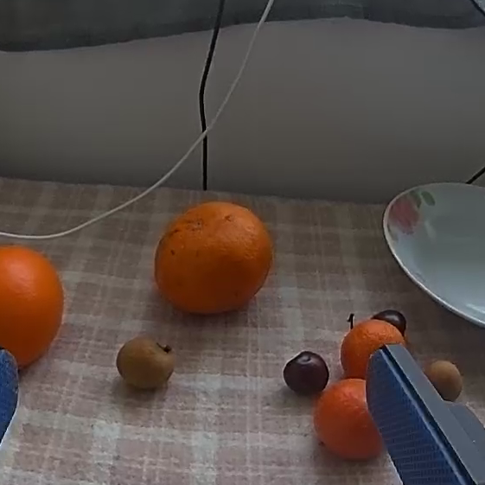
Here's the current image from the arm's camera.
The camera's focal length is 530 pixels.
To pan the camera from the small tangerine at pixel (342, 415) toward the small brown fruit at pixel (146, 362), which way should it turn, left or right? Left
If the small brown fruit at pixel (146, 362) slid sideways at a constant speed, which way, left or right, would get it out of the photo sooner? Left
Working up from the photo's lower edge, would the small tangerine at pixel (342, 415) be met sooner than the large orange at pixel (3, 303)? Yes
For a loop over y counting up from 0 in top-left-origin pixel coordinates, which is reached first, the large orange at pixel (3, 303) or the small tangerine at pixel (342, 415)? The large orange
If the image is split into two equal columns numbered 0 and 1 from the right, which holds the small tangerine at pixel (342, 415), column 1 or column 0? Column 0
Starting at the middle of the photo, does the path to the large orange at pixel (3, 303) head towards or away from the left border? Towards
